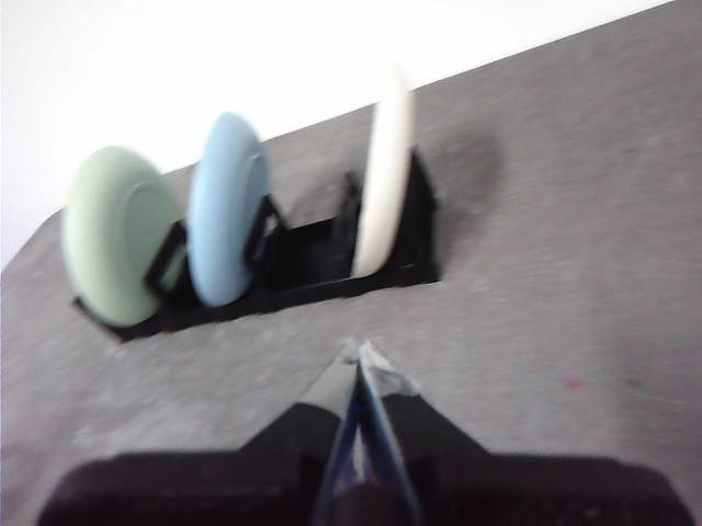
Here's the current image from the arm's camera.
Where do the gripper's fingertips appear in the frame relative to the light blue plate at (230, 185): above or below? Below.
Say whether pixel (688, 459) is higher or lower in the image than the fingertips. Lower.
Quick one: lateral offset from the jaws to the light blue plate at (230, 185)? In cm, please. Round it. 11 cm left.
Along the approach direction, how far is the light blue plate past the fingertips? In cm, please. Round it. About 31 cm.
